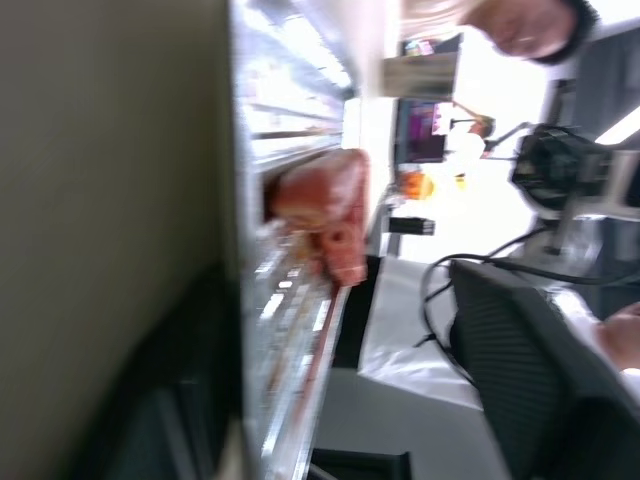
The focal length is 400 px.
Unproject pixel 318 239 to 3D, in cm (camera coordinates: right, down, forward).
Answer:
(0.0, -0.1, 14.6)

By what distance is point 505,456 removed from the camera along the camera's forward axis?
0.077 m

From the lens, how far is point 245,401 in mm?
73

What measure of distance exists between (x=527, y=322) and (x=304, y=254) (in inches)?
3.24

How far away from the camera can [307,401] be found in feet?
0.476

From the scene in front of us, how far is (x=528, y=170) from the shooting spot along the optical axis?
0.895 feet

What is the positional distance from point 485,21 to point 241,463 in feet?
3.487

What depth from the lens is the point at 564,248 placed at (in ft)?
0.915

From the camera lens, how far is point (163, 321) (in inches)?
2.65

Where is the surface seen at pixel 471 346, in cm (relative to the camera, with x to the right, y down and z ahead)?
(3.5, 2.4, 9.0)

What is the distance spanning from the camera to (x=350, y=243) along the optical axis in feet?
0.490

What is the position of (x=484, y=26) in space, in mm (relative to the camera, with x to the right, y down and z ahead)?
(381, -498, 900)

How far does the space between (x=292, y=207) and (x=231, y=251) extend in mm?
32

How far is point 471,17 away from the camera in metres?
0.898

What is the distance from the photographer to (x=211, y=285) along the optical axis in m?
0.072

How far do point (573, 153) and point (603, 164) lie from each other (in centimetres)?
2.0
